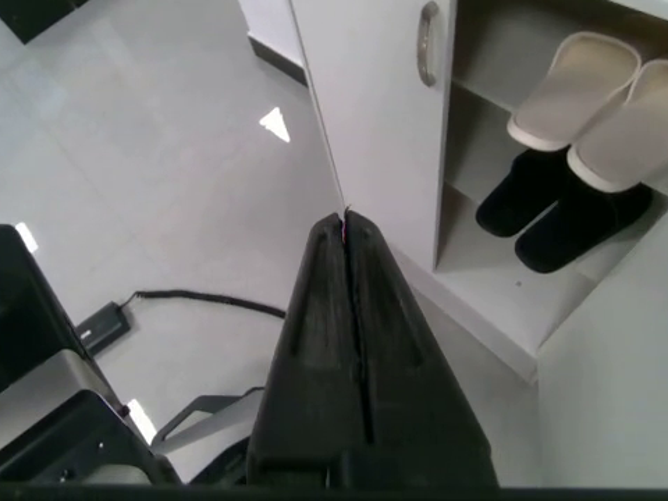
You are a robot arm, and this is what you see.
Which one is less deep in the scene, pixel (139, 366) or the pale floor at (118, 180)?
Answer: Pixel (139, 366) is in front.
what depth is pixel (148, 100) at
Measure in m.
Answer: Looks like 1.543 meters.
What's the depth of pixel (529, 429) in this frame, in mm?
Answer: It's about 912 millimeters away.
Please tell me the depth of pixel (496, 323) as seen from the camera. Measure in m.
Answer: Close to 0.890 meters.
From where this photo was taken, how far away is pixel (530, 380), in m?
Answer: 0.943 meters or so.
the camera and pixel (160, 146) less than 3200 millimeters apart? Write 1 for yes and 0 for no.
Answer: 1
